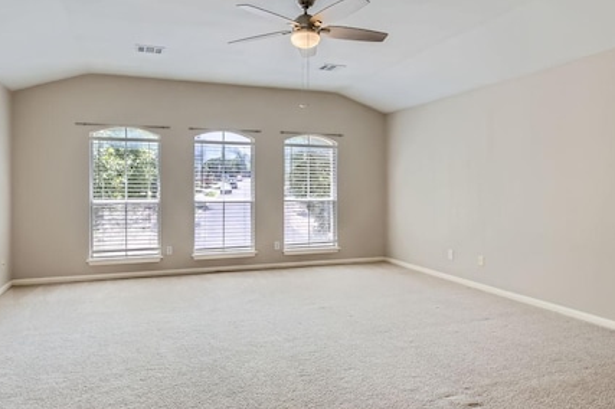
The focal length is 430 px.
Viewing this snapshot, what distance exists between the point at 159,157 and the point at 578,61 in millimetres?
5086

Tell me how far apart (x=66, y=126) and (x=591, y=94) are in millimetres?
6076

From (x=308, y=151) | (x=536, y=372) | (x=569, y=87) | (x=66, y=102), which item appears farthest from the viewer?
(x=308, y=151)

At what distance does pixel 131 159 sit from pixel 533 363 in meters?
5.16

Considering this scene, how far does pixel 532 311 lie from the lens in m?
4.81

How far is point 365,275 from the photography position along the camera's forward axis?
6395mm

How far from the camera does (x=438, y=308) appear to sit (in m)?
4.81

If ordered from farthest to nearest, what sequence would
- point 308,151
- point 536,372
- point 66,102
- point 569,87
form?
point 308,151 > point 66,102 > point 569,87 > point 536,372

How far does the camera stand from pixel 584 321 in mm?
4507

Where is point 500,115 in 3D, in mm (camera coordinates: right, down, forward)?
(2314, -1085, 5470)

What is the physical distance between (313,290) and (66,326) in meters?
2.81

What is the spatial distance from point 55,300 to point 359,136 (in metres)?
5.09

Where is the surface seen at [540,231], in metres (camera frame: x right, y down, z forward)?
(2.53, 0.28, 5.04)

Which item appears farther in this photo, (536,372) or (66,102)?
(66,102)

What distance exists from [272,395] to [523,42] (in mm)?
4045

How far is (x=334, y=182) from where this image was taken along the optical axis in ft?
23.7

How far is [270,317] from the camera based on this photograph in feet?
14.3

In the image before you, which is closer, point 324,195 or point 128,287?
point 128,287

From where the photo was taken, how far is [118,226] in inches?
229

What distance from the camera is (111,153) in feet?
19.0

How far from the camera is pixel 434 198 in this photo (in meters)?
6.57

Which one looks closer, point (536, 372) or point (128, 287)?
point (536, 372)

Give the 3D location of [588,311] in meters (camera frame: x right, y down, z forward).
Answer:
(2.72, 1.04, 4.56)
